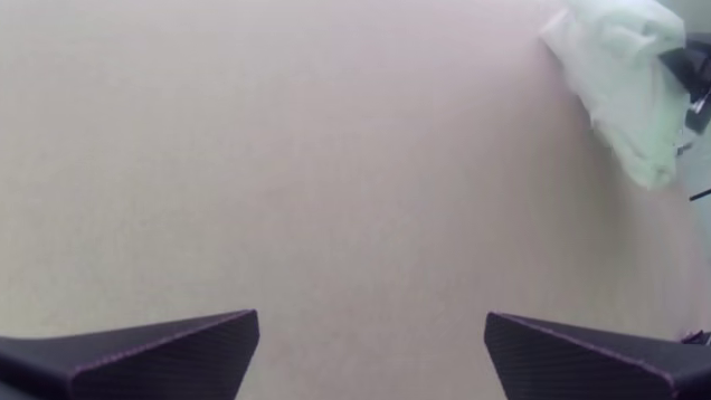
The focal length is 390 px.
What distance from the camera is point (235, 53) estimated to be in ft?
0.964

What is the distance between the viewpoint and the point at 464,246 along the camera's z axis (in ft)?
1.015

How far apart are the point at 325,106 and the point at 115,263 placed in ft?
0.649

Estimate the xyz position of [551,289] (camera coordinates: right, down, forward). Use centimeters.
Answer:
(19.0, 8.5, 33.2)

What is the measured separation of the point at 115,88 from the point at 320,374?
25.8 cm

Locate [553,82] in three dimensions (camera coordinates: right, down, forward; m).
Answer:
(0.270, -0.166, 0.463)

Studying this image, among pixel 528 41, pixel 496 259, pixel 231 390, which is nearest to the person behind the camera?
pixel 231 390

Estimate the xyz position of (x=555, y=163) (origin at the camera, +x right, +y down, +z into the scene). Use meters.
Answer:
(0.227, -0.044, 0.398)

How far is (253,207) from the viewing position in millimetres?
257

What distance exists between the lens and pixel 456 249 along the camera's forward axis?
1.002 feet

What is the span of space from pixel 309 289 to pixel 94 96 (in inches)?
8.65

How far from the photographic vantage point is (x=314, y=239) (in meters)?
0.265

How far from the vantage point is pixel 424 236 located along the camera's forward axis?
11.75 inches

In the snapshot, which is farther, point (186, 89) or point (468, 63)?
point (468, 63)

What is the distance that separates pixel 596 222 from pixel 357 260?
31.3cm

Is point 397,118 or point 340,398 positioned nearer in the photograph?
point 340,398

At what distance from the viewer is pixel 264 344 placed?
0.228m

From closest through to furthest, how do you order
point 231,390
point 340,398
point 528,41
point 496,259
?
point 231,390, point 340,398, point 496,259, point 528,41

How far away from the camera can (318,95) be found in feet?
1.012

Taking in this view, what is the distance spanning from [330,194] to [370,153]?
5.2cm

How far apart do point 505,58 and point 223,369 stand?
0.467 meters

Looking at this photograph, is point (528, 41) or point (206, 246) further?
point (528, 41)

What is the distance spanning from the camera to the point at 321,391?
0.229 meters
